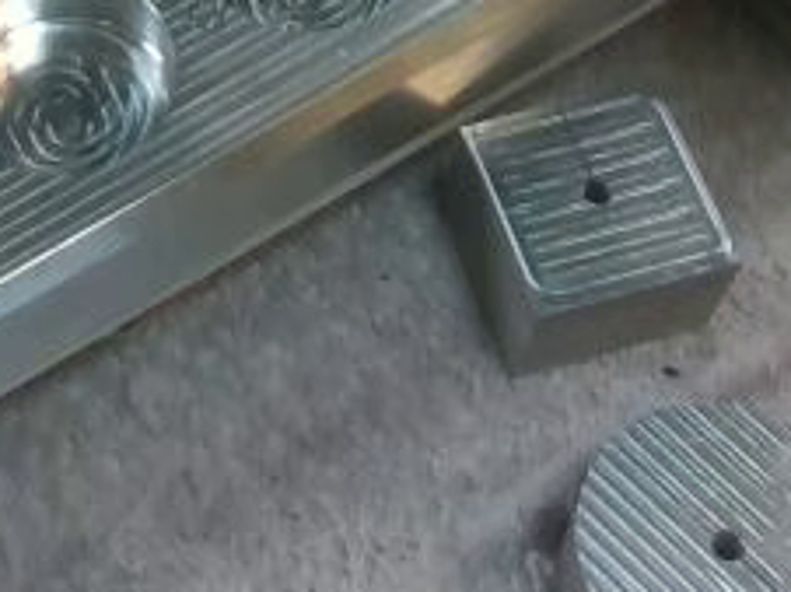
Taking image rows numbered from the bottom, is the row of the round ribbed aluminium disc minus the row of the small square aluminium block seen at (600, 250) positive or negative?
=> negative
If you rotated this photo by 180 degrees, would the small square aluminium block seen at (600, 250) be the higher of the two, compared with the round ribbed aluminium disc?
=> no
